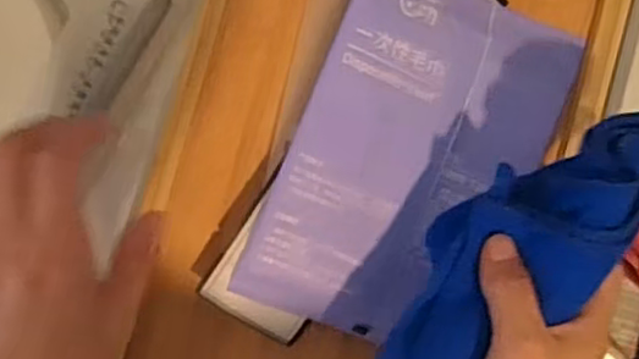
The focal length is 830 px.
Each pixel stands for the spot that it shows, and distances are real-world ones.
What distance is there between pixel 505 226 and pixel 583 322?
52mm

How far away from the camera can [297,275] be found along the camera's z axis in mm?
417

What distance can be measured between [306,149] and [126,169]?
9.5 centimetres

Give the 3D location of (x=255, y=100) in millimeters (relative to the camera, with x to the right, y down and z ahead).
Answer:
(-34, -42, 443)

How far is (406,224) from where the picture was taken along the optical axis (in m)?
0.430

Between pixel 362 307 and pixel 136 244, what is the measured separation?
0.433 ft

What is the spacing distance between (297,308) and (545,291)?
133mm

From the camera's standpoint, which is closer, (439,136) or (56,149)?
(56,149)

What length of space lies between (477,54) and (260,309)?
0.174 metres

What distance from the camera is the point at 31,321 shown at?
0.992ft

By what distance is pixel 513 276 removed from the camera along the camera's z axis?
34.6 cm

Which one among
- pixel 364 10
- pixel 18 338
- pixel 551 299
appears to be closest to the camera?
pixel 18 338

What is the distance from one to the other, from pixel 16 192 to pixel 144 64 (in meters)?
0.135

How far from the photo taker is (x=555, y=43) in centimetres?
45.2

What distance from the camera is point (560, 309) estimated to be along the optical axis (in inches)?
13.34

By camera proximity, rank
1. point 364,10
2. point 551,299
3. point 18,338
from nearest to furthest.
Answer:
point 18,338, point 551,299, point 364,10

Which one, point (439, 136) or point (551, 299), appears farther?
point (439, 136)

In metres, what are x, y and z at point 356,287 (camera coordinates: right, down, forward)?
(0.019, 0.055, 0.425)

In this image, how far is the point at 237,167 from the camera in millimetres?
439

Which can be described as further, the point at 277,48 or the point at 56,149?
the point at 277,48

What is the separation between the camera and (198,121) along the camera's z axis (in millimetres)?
436

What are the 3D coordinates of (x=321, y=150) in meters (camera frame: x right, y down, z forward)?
(0.001, -0.014, 0.413)

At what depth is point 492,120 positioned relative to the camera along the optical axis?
43.9cm
